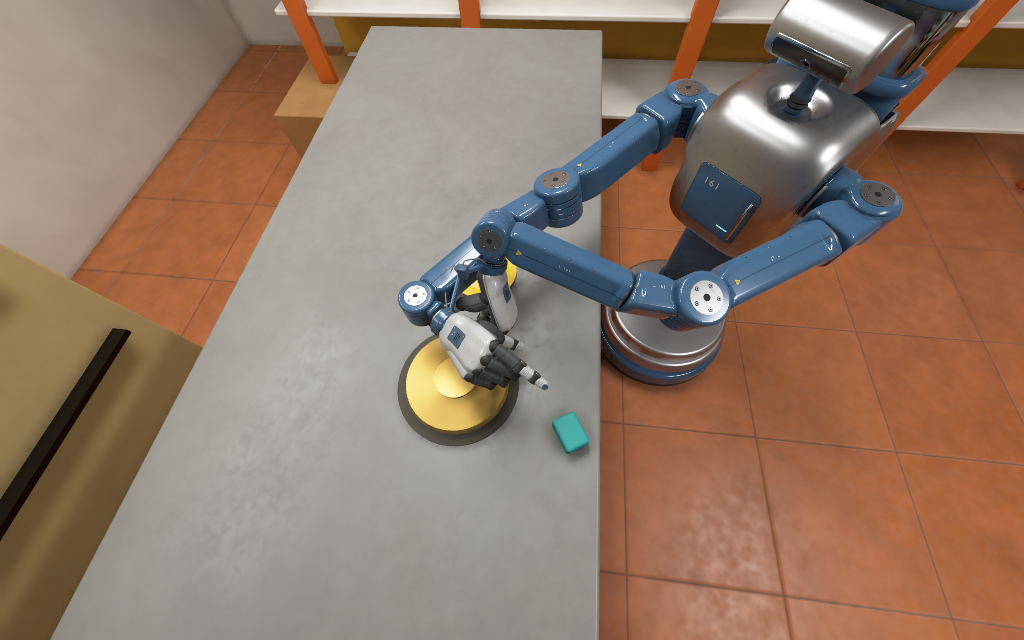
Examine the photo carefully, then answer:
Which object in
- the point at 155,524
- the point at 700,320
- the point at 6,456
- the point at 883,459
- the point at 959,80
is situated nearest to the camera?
the point at 700,320

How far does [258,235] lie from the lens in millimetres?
2397

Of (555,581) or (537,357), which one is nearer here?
(555,581)

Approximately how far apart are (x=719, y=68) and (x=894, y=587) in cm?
280.8

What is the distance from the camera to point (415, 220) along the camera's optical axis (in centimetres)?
122.1

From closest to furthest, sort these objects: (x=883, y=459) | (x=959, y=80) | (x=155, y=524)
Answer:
(x=155, y=524), (x=883, y=459), (x=959, y=80)

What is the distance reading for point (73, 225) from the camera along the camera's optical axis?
7.501ft

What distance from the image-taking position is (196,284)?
2239 millimetres

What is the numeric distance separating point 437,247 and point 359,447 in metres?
0.608

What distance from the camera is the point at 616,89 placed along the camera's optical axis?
92.04 inches

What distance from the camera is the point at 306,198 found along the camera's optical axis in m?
1.284

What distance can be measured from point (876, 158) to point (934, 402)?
169.9cm

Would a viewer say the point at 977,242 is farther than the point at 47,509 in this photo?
Yes

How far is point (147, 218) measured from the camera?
2.499m

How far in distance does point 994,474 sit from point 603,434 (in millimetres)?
1669

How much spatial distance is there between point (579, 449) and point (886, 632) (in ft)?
5.229

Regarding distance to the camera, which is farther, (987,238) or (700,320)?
(987,238)

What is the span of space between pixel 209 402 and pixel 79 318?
641 millimetres

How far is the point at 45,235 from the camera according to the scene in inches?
85.17

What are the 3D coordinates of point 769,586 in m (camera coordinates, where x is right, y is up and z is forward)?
(1.011, -1.046, 1.477)

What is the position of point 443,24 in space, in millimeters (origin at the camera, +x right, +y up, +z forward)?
(-441, 1901, 2421)

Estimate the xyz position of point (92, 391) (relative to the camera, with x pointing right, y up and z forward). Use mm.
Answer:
(-1312, -224, 1177)

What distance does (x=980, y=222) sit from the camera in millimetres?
2242
